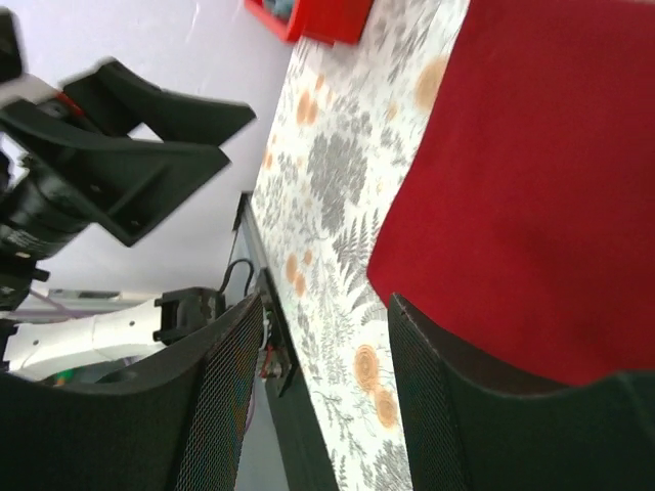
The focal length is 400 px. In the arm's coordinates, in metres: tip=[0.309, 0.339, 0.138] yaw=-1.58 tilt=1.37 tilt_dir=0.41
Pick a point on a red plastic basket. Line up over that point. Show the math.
Red plastic basket: at (338, 20)
Going straight down, the gripper lands at: (521, 311)
Error right in the picture ~ -0.155 m
Error up in the picture ~ 0.293 m
Picture right, in the arm's axes = (cos(yaw), sin(yaw)) = (cos(-1.58), sin(-1.58)) = (-0.009, -1.000)
Picture up, in the arm's axes = (-sin(yaw), cos(yaw)) = (1.000, -0.009)
Move = error right * picture right + error up * picture up = -0.155 * (-0.009, -1.000) + 0.293 * (1.000, -0.009) = (0.294, 0.152) m
Goal = tip + move = (0.309, 0.339) + (0.294, 0.152) = (0.603, 0.491) m
Length of the move = sqrt(0.294**2 + 0.152**2) = 0.331 m
Already lined up (within 0.02 m)? 0.331 >= 0.02, so no
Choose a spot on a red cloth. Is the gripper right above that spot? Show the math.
Red cloth: at (517, 237)
Going straight down, the gripper lands at: (521, 311)
Error right in the picture ~ 0.003 m
Error up in the picture ~ 0.037 m
Picture right, in the arm's axes = (cos(yaw), sin(yaw)) = (cos(-1.58), sin(-1.58)) = (-0.009, -1.000)
Picture up, in the arm's axes = (-sin(yaw), cos(yaw)) = (1.000, -0.009)
Move = error right * picture right + error up * picture up = 0.003 * (-0.009, -1.000) + 0.037 * (1.000, -0.009) = (0.037, -0.003) m
Goal = tip + move = (0.309, 0.339) + (0.037, -0.003) = (0.346, 0.336) m
Length of the move = sqrt(0.037**2 + (-0.003)**2) = 0.037 m
Lined up (within 0.02 m)? 0.037 >= 0.02, so no
